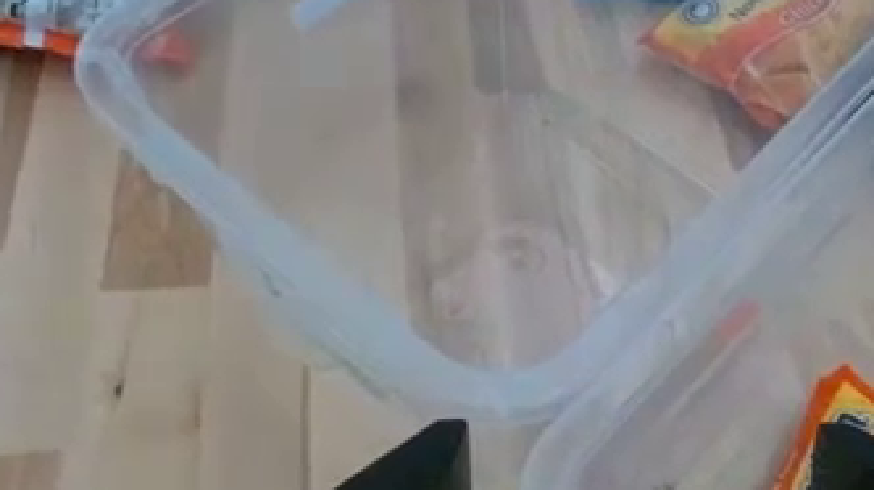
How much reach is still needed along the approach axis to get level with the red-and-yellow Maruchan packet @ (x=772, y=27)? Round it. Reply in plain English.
The fingertips would draw even with the red-and-yellow Maruchan packet @ (x=772, y=27) after a forward move of 32 centimetres.

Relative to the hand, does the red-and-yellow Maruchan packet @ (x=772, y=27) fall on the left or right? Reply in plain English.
Relative to the end effector, the red-and-yellow Maruchan packet @ (x=772, y=27) falls on the right.

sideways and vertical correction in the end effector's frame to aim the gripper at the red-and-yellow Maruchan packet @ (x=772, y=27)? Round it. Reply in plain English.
The alignment correction needed for the red-and-yellow Maruchan packet @ (x=772, y=27) in the gripper frame is 9 centimetres right and 4 centimetres up.

